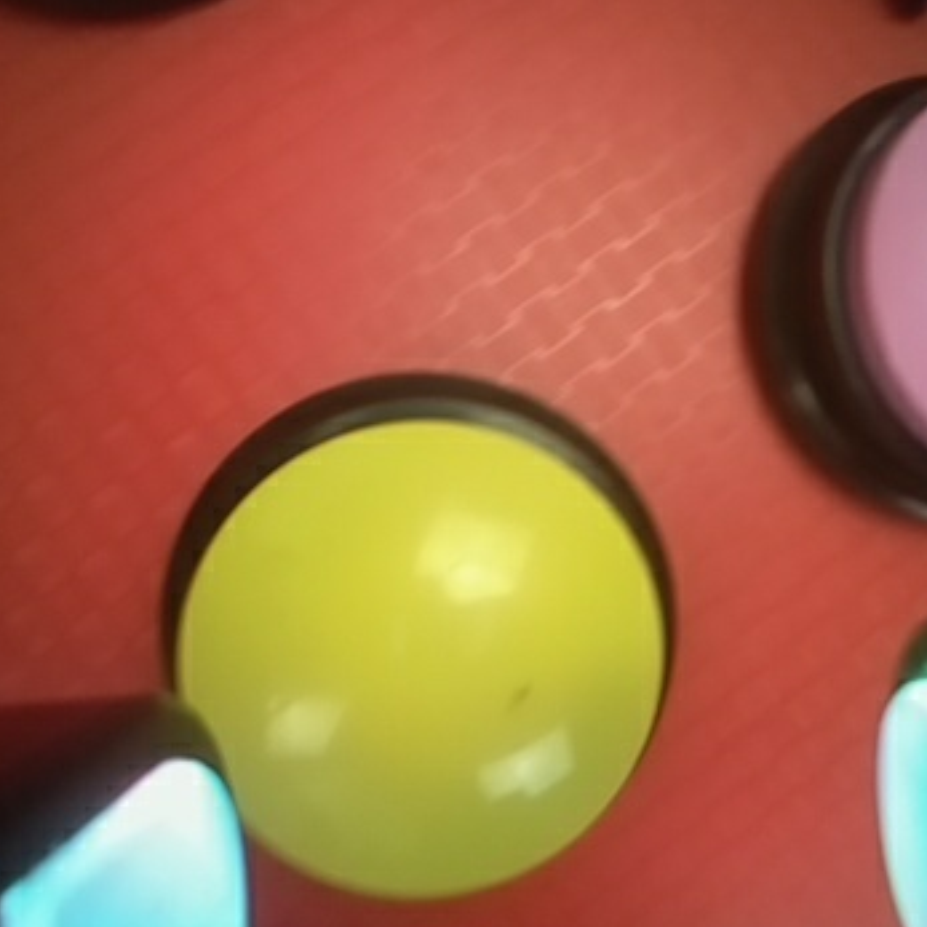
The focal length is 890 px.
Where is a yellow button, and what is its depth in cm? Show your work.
Location: (420, 655)
Edges: (329, 441), (533, 865)
Apparent size = sqrt((533 - 329)^2 + (865 - 441)^2) = 471 px
Actual size: about 7.0 cm
Distance from the camera = focal length * actual size / apparent size = 890 * 7.0 / 471 = 13.2 cm
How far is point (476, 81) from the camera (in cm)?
16.1
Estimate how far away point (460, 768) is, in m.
0.13
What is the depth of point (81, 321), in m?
0.15
